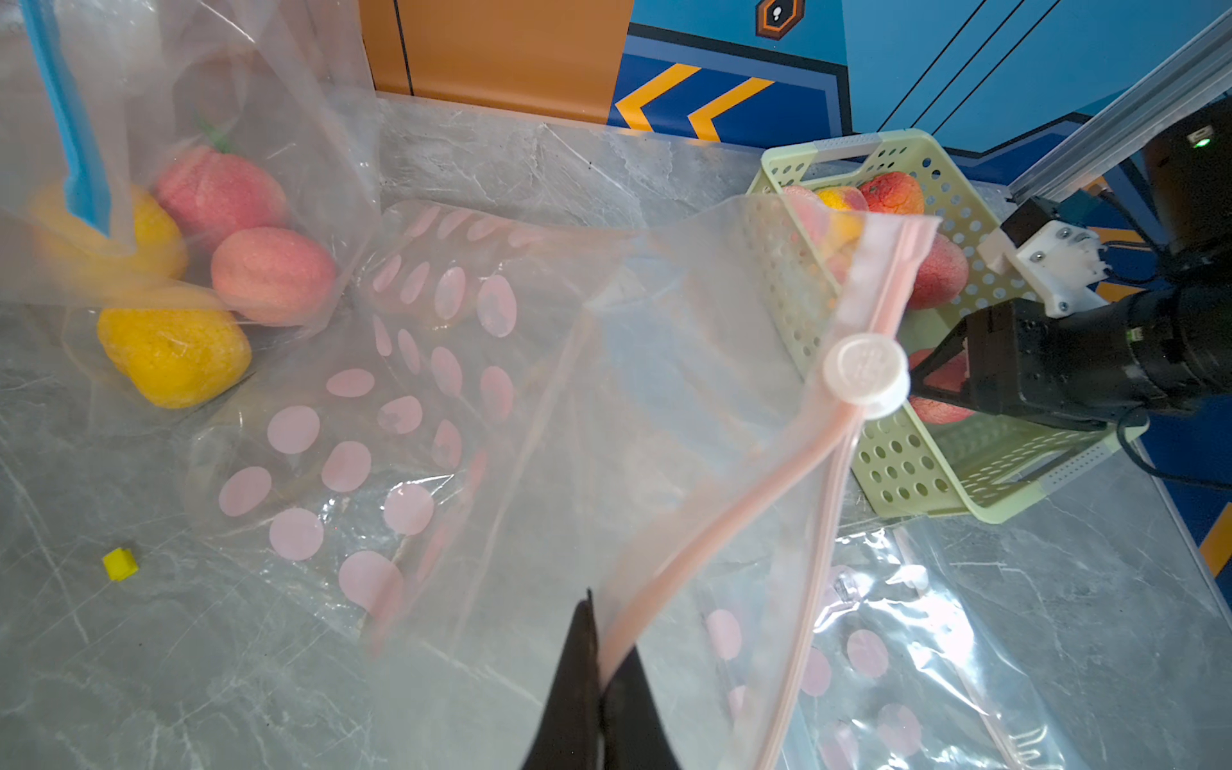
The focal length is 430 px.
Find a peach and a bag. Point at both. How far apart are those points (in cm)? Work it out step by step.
Peach: at (271, 268), depth ≈ 26.6 cm
Bag: at (532, 431), depth ≈ 31.2 cm
Difference in the image plane ≈ 18.3 cm
Depth difference = 31.2 - 26.6 = 4.6 cm
Total distance = √(difference in the image plane² + depth difference²) = √(18.3² + 4.6²) = 18.9 cm
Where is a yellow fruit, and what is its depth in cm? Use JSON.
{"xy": [181, 354], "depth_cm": 24.0}
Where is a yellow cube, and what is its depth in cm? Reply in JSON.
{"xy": [122, 565], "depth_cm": 23.4}
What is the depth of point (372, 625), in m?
0.25
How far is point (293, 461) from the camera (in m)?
0.28
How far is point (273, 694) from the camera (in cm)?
23.1
